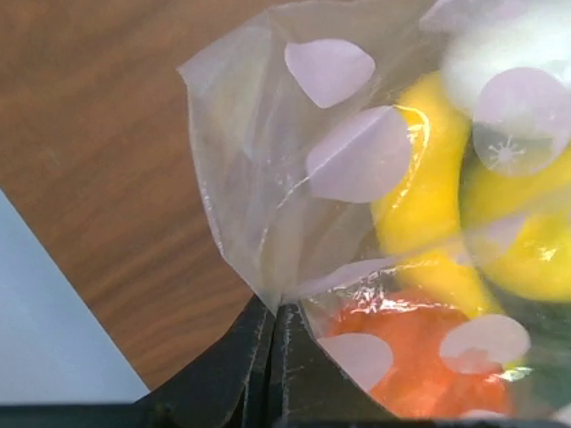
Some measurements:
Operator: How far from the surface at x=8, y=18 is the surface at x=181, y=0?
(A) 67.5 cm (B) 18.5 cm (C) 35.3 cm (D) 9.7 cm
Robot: D
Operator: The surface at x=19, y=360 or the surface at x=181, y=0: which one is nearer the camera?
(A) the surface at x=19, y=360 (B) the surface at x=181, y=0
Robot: B
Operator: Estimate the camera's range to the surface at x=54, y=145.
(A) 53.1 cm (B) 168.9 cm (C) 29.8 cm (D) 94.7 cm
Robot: C
